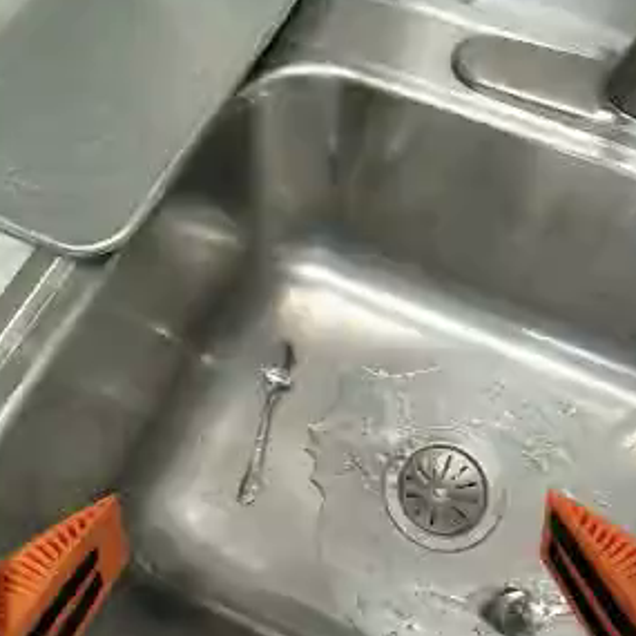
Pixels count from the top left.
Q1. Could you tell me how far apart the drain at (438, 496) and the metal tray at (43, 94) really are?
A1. 45.0 cm

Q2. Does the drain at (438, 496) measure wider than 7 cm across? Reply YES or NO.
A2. YES

